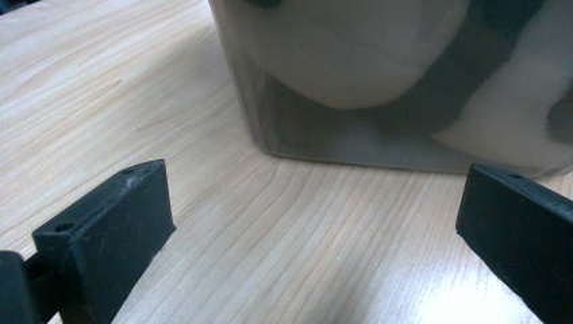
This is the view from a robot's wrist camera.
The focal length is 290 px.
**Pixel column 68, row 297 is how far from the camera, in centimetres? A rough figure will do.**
I'd say 5 centimetres.

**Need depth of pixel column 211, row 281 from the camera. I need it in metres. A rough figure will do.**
Pixel column 211, row 281 sits about 0.14 metres away.

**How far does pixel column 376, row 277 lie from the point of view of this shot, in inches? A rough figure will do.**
Roughly 6 inches.

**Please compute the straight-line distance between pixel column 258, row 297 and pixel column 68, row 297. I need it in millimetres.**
I'd say 95 millimetres.

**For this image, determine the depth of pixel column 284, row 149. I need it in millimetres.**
Pixel column 284, row 149 sits about 174 millimetres away.

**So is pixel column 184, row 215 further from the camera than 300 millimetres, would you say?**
no

